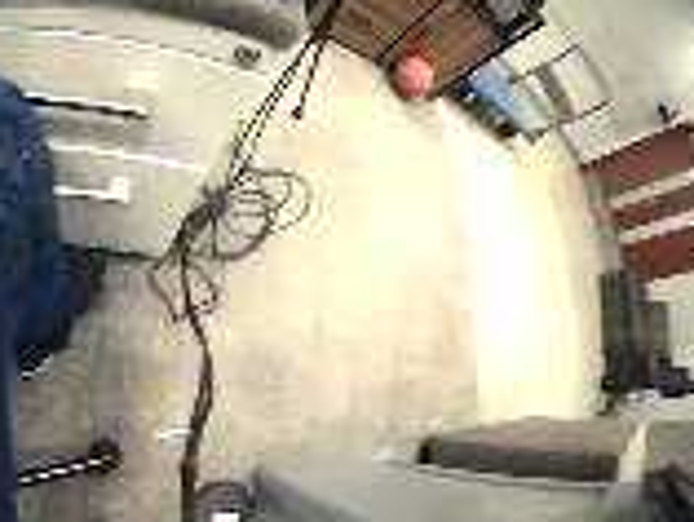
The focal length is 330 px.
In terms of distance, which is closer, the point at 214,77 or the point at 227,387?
the point at 214,77

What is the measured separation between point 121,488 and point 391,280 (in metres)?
0.720

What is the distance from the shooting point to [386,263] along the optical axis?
0.843m

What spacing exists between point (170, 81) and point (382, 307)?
661mm

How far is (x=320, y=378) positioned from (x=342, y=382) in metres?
0.056

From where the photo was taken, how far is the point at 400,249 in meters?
0.883

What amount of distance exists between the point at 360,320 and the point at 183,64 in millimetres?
626

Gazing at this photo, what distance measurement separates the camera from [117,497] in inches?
13.59

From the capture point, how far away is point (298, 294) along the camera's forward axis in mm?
678

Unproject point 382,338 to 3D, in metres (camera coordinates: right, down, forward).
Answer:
(0.086, 0.174, 0.774)

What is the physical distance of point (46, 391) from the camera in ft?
1.108

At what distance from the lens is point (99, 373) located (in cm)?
39.5

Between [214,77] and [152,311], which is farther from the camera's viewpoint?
[152,311]

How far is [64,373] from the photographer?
36.1 cm

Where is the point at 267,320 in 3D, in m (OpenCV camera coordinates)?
(-0.149, 0.113, 0.621)

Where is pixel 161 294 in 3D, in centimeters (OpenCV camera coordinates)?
(-29.5, 4.7, 47.9)

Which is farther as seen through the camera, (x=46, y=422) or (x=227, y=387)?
(x=227, y=387)

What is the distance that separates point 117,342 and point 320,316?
15.94 inches

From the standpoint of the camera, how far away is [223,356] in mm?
551

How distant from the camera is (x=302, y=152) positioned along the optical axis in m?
0.804

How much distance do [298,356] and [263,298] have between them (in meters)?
0.135
